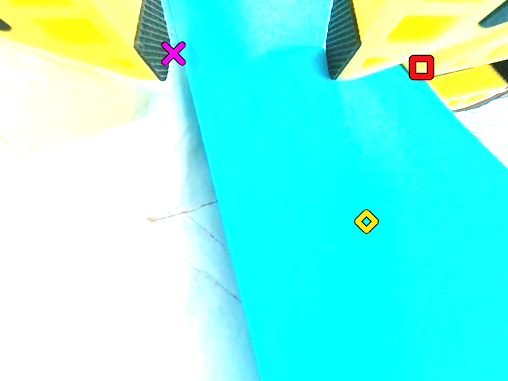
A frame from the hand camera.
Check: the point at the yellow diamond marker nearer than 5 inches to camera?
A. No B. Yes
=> B
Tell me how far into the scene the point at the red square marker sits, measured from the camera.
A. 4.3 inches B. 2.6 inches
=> A
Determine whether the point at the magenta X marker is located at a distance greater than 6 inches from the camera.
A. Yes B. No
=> B
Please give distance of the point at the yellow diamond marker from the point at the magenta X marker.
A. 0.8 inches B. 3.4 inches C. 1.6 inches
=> B
